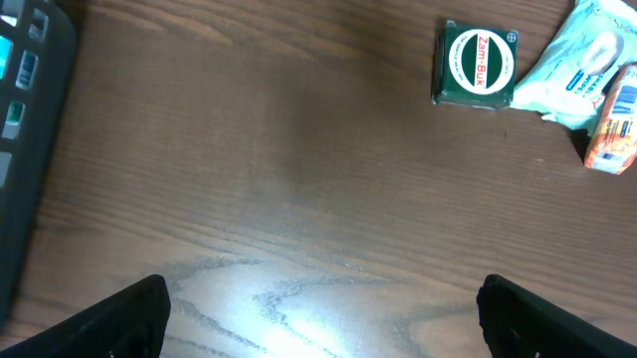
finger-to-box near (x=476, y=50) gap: 0.252 m
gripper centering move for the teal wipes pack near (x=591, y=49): right 0.222 m and up 0.053 m
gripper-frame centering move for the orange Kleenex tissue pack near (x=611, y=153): right 0.235 m and down 0.023 m
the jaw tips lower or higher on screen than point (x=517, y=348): higher
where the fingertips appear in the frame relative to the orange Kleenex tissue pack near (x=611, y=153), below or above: below
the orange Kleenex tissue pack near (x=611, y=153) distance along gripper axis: 0.171 m
